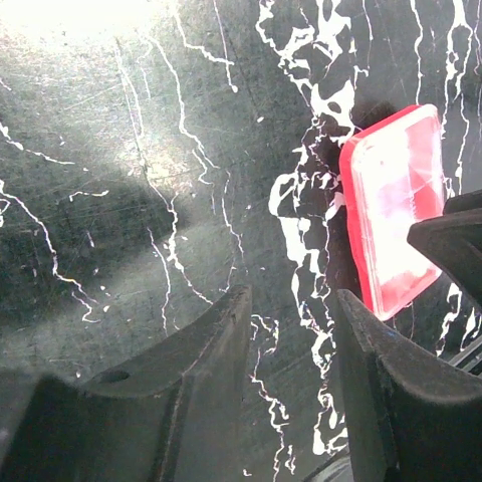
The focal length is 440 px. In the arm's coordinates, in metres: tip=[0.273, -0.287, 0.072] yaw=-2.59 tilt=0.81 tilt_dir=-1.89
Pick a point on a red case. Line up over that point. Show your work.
Red case: pixel (392, 175)
Spot straight below the gripper: (208, 245)
Offset right in the image ≈ 0.103 m
Offset up in the image ≈ 0.019 m
Image right, in the arm's axes = (cos(yaw), sin(yaw)) = (cos(-2.59), sin(-2.59)) = (-0.852, -0.524)
Image up, in the arm's axes = (-sin(yaw), cos(yaw)) = (0.524, -0.852)
Move = offset right × image right + offset up × image up = 0.103 × (-0.852, -0.524) + 0.019 × (0.524, -0.852) = (-0.078, -0.070) m
New position = tip + move = (0.273, -0.287) + (-0.078, -0.070) = (0.195, -0.357) m
Distance to move = √((-0.078)² + (-0.070)²) = 0.105 m
Lined up to begin with (within 0.02 m)? 0.105 ≥ 0.02, so no
